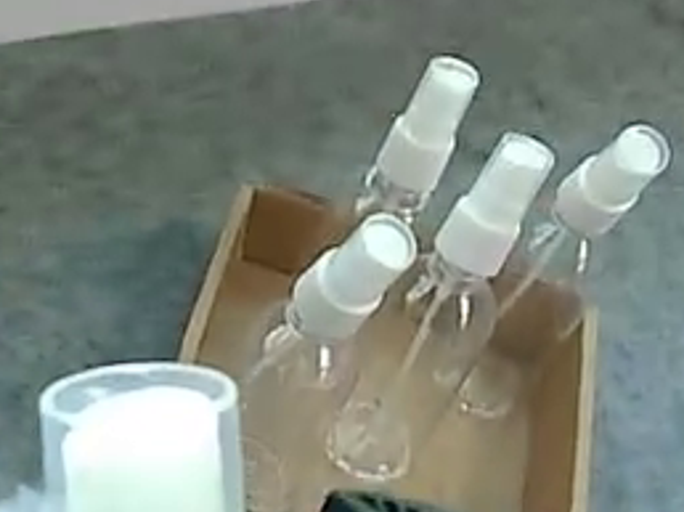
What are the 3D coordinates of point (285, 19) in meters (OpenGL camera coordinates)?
(-0.031, 0.125, -0.655)

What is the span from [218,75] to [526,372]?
8.47 inches

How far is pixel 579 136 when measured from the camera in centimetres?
65.0

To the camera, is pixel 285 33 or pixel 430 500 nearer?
pixel 430 500

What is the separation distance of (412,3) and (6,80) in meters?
0.24

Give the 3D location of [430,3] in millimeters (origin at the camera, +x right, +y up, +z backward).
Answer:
(47, 139, -701)

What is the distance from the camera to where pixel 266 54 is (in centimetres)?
62.9

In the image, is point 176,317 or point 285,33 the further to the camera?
point 285,33

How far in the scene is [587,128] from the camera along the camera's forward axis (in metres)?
0.66

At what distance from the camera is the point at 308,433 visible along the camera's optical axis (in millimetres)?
467

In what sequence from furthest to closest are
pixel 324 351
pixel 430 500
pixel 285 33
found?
1. pixel 285 33
2. pixel 430 500
3. pixel 324 351

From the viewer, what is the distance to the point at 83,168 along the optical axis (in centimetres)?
53.5

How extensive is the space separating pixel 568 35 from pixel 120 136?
0.28 metres

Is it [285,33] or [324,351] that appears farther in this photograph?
[285,33]

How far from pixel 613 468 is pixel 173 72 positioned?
10.97 inches

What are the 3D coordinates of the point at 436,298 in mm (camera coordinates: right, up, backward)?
(32, -15, -419)

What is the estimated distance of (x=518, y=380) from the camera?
1.687 feet

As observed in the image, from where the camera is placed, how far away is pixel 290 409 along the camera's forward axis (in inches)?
18.56

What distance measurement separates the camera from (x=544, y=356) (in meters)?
0.52

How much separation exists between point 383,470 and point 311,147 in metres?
0.18

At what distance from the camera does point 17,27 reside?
0.57 meters

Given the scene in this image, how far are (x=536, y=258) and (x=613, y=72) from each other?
263 mm

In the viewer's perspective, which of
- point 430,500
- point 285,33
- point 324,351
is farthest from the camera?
point 285,33
